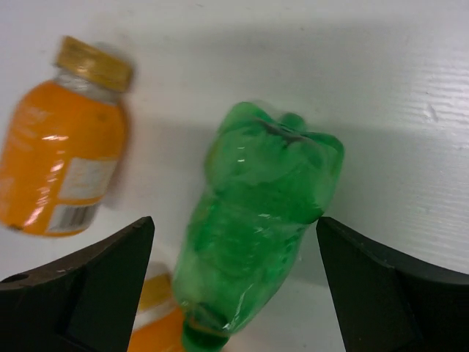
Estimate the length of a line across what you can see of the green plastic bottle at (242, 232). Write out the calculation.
True size ~ 5.6 cm
Edge pixels: (191, 218), (299, 249)
Size in pixels = sqrt((299 - 191)**2 + (249 - 218)**2) = 112 px
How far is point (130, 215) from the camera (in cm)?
23.0
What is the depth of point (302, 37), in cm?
14.6
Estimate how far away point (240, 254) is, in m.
0.13
